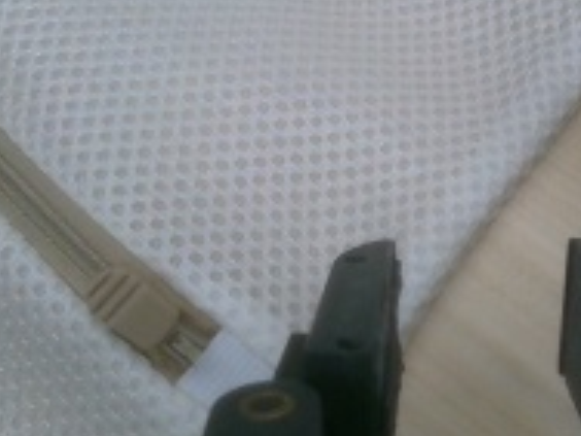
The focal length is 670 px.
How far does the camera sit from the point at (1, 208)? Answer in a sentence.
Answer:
The z-distance from the camera to the point at (1, 208) is 16.3 centimeters.
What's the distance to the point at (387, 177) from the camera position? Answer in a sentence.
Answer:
The camera depth at the point at (387, 177) is 14.7 centimeters.
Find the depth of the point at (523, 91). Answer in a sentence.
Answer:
From where the picture was taken, the point at (523, 91) is about 14.6 centimeters away.
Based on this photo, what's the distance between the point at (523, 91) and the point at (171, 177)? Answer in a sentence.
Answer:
The 3D distance between the point at (523, 91) and the point at (171, 177) comes to 8.1 centimeters.
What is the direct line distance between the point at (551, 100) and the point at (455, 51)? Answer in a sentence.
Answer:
The vector from the point at (551, 100) to the point at (455, 51) has a length of 2.5 centimeters.
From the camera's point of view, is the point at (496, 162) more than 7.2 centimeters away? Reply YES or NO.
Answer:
YES
